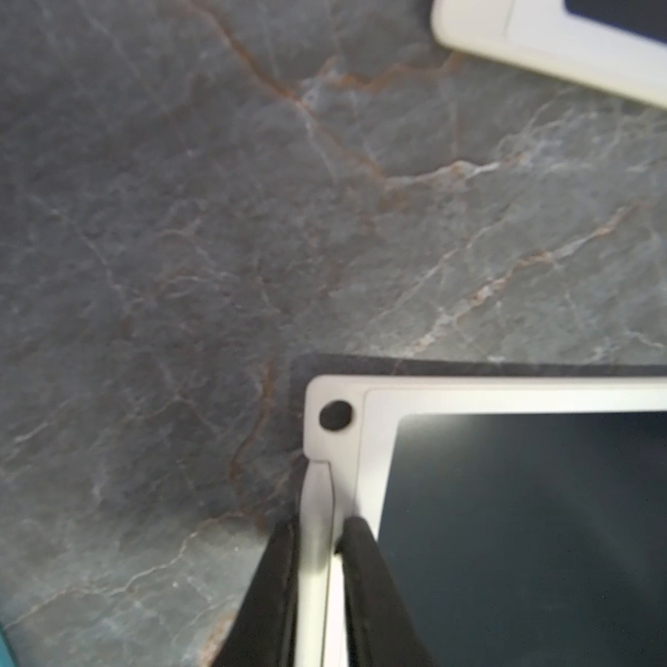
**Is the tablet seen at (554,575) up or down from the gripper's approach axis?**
Down

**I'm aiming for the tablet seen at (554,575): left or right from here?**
Right

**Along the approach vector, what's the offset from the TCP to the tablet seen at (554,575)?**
5 millimetres

